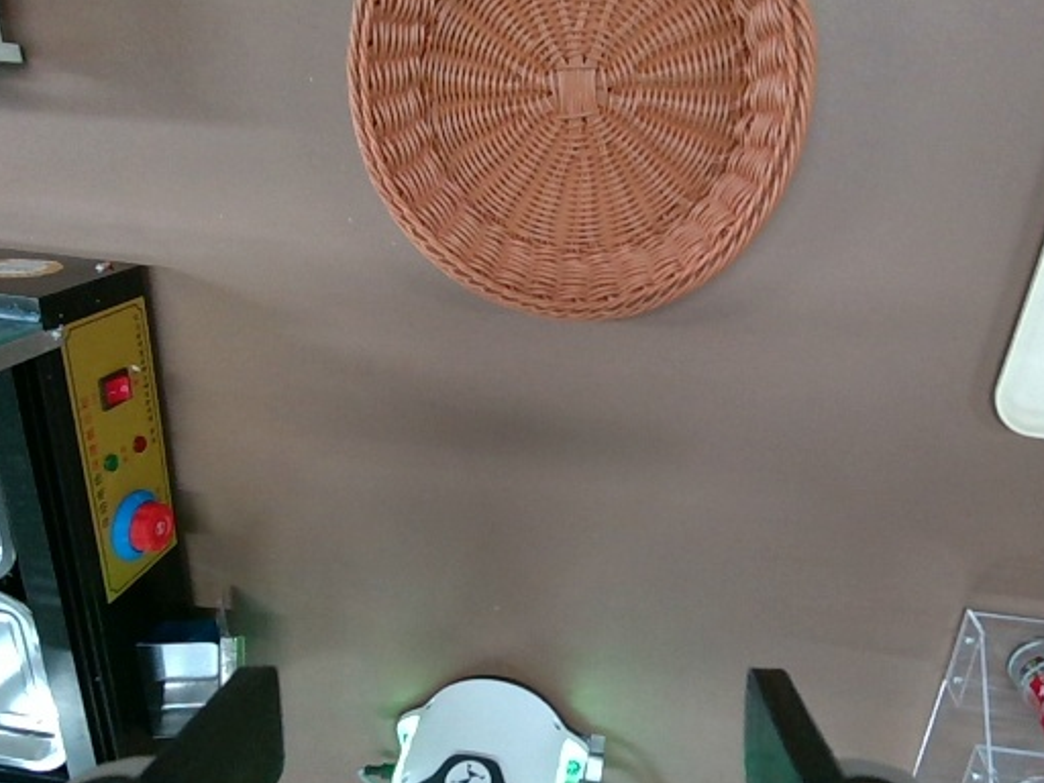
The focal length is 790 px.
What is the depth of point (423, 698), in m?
0.78
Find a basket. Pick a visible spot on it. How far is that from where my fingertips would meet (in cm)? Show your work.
Where the fingertips would meet: pixel (519, 680), depth ≈ 16.3 cm
Basket: pixel (584, 98), depth ≈ 53.7 cm
Forward = object depth − fingertip depth = 53.7 − 16.3 = 37.4 cm
Right of the fingertips ≈ 1.6 cm
Down from the fingertips ≈ -27.6 cm
Straight-line distance = √(forward² + right² + down²) = √(37.4² + 1.6² + (-27.6)²) = 46.5 cm
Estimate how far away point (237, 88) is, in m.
0.57
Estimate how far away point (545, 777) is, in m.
0.69
